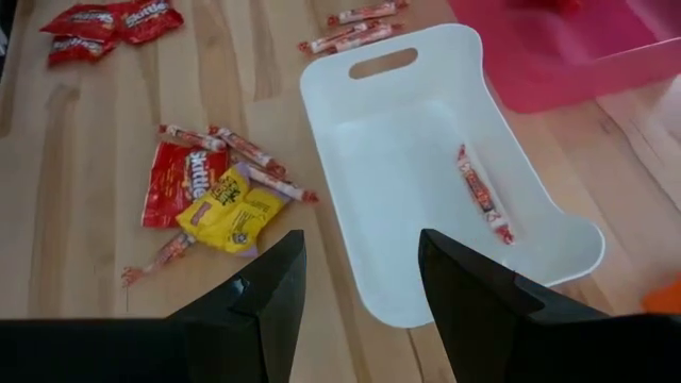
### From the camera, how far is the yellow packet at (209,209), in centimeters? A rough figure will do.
About 28 cm

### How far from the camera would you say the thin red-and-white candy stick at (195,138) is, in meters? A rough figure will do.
About 0.32 m

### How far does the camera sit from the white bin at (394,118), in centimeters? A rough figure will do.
About 32 cm

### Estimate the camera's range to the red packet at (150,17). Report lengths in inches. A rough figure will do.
About 16 in

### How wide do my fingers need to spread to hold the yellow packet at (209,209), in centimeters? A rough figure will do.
About 2 cm

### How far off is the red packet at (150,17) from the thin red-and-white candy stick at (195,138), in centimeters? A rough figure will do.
About 20 cm

